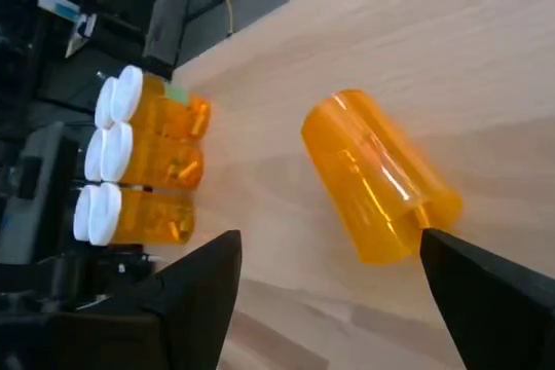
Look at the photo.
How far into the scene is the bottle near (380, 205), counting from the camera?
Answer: 0.124 m
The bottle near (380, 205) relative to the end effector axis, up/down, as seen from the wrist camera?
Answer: 0.005 m up
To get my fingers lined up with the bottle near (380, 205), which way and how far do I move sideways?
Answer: 0.018 m right
